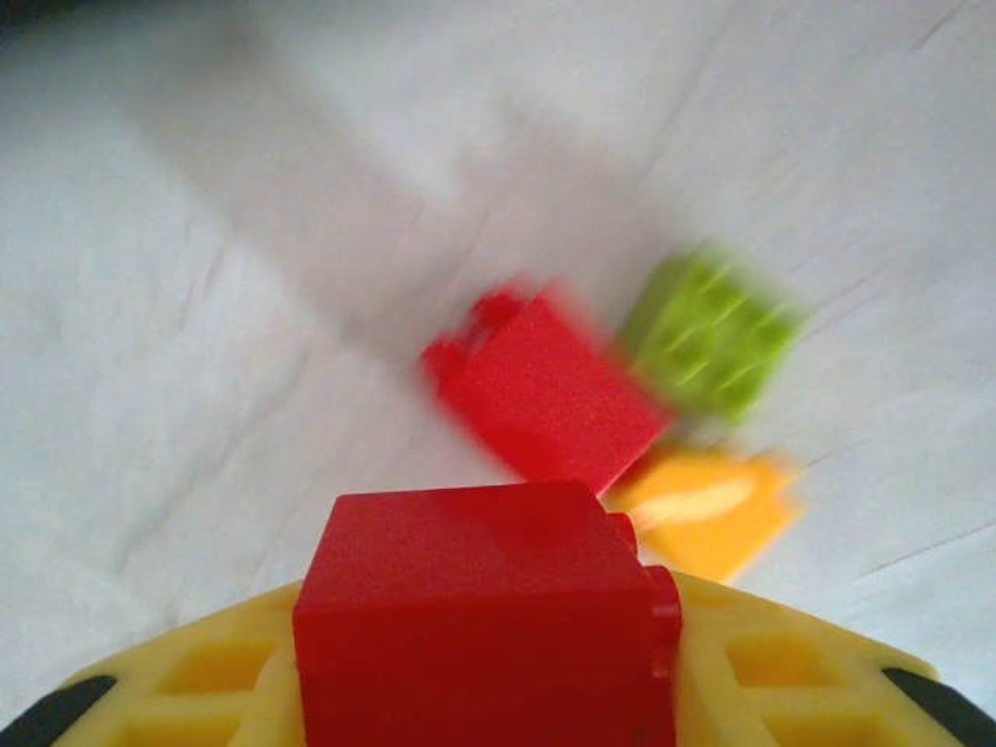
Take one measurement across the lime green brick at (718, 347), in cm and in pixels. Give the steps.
Real size ≈ 3.6 cm
Edges: (640, 295), (768, 381)
Apparent size = √((768 − 640)² + (381 − 295)²) = 154 px
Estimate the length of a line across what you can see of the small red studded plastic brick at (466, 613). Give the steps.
Real size ≈ 4.2 cm
Edges: (293, 613), (680, 613)
Apparent size = 680 − 293 = 387 px
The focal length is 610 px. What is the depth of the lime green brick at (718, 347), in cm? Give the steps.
Depth = focal length × real size / apparent size = 610 × 3.6 / 154 = 14.3 cm
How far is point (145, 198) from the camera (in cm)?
13.0
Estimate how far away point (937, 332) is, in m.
0.17
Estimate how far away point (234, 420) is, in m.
0.14
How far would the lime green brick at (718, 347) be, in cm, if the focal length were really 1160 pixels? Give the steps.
Depth = focal length × real size / apparent size = 1160 × 3.6 / 154 = 27.1 cm
